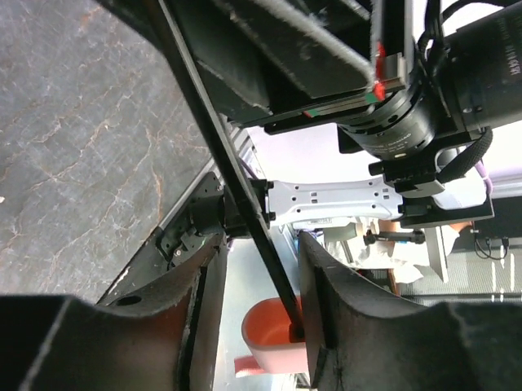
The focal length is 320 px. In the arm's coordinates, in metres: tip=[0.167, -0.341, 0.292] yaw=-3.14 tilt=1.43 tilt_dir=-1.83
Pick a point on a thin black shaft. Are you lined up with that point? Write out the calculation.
Thin black shaft: pixel (161, 16)
Spot straight below the gripper: left of the image
Error right in the image ≈ -0.088 m (measured in the arm's xy plane; from this camera angle, the point appears right of the landing spot)
Error up in the image ≈ 0.037 m
Image right, in the arm's axes = (cos(yaw), sin(yaw)) = (cos(-3.14), sin(-3.14)) = (-1.000, -0.002)
Image up, in the arm's axes = (-sin(yaw), cos(yaw)) = (0.002, -1.000)
Move = error right × image right + error up × image up = -0.088 × (-1.000, -0.002) + 0.037 × (0.002, -1.000) = (0.088, -0.037) m
Target = tip + move = (0.167, -0.341) + (0.088, -0.037) = (0.255, -0.378) m
Length of the move = √(0.088² + (-0.037)²) = 0.095 m
Lined up (within 0.02 m)? 0.095 ≥ 0.02, so no
